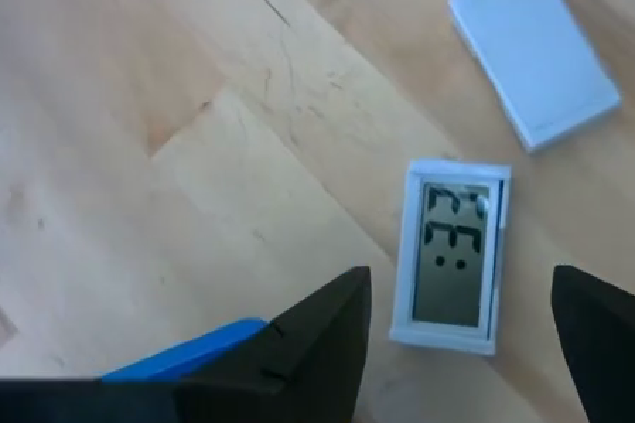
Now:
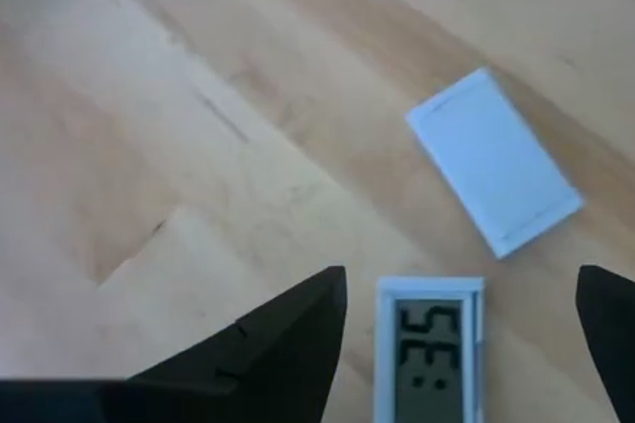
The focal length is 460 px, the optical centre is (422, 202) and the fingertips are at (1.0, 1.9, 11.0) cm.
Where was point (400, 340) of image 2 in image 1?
[426, 221]
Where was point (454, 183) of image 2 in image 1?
[491, 72]
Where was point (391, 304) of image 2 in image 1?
[419, 188]
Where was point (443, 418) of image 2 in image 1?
[461, 294]
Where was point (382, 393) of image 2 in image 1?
[404, 270]
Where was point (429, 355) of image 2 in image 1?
[452, 237]
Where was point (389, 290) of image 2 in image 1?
[419, 174]
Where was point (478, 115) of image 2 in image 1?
[522, 2]
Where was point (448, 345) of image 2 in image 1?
[472, 230]
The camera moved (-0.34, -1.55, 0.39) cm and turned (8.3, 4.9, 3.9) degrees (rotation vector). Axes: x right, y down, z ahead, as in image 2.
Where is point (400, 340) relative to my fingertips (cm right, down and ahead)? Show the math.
Match in image 1: (426, 221)
Lens distortion: small
Without the rotation = (426, 221) rotated by (-8.3, -4.9, -3.9) degrees = (390, 290)
Parallax in y = 290 - 340 = -50 px
Pixels from centre = 290 - 202 = 88 px
Depth = (focal length · move down - pixels from centre · move ahead) / parallax = (460 · (-1.55) - 88 · 0.39) / (-50) = (-713 - 34.32) / (-50) = -747.32 / (-50) = 14.9 cm
Right of the camera = (x - centre x) · depth / focal length = (400 - 422) · 14.9 / 460 = -0.7 cm
Down from the camera = (y - centre y) · depth / focal length = (340 - 202) · 14.9 / 460 = 4.5 cm
Offset = (right, down, depth) - fingertips = (-0.7, 4.5, 14.9) - (1.0, 1.9, 11.0) = (-1.7, 2.6, 3.9) cm
Would the fingertips close on that exact spot? no
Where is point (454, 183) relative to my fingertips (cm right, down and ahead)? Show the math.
Match in image 1: (491, 72)
Lens distortion: small
Without the rotation = (491, 72) rotated by (-8.3, -4.9, -3.9) degrees = (443, 139)
Parallax in y = 139 - 183 = -44 px
Pixels from centre = 139 - 202 = -63 px
Depth = (focal length · move down - pixels from centre · move ahead) / parallax = (460 · (-1.55) - (-63) · 0.39) / (-44) = (-713 - (-24.57)) / (-44) = -688.43 / (-44) = 15.6 cm
Right of the camera = (x - centre x) · depth / focal length = (454 - 422) · 15.6 / 460 = 1.1 cm
Down from the camera = (y - centre y) · depth / focal length = (183 - 202) · 15.6 / 460 = -0.6 cm
Offset = (right, down, depth) - fingertips = (1.1, -0.6, 15.6) - (1.0, 1.9, 11.0) = (0.1, -2.5, 4.6) cm
Would the fingertips close on that exact spot? no
